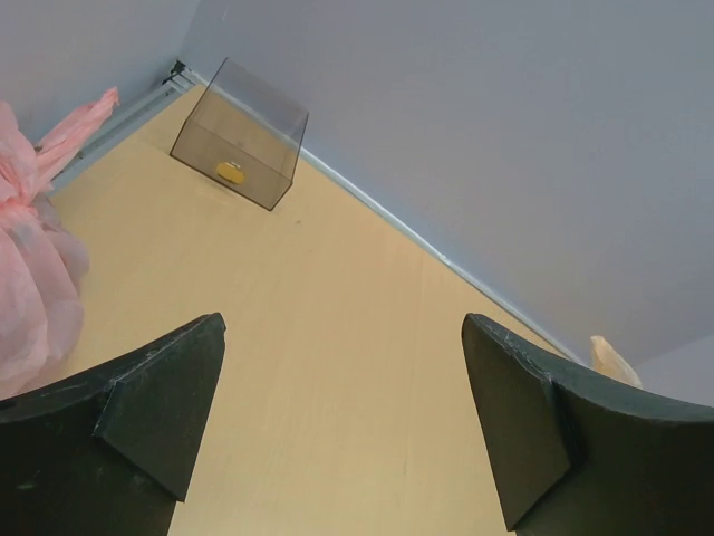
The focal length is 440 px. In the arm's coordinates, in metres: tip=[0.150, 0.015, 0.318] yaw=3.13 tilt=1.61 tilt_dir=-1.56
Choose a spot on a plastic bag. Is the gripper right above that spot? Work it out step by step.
Plastic bag: pixel (42, 259)
Spot straight below the gripper: (115, 512)
Offset right in the image ≈ -0.121 m
Offset up in the image ≈ 0.131 m
Image right, in the arm's axes = (cos(yaw), sin(yaw)) = (cos(3.13), sin(3.13)) = (-1.000, 0.012)
Image up, in the arm's axes = (-sin(yaw), cos(yaw)) = (-0.012, -1.000)
Move = offset right × image right + offset up × image up = -0.121 × (-1.000, 0.012) + 0.131 × (-0.012, -1.000) = (0.119, -0.132) m
New position = tip + move = (0.150, 0.015) + (0.119, -0.132) = (0.269, -0.117) m
Distance to move = √(0.119² + (-0.132)²) = 0.178 m
Lined up (within 0.02 m)? 0.178 ≥ 0.02, so no
